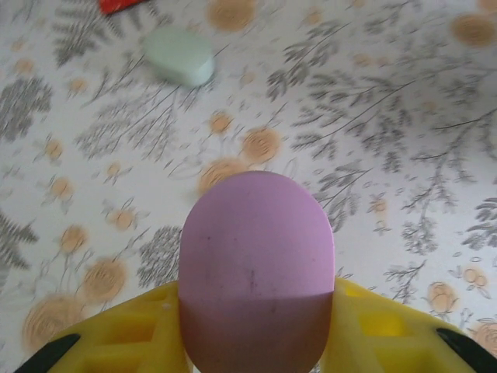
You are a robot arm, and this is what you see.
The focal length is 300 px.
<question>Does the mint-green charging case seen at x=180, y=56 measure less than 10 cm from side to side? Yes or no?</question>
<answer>Yes</answer>
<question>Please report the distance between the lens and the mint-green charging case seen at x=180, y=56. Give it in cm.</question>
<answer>23.8 cm</answer>
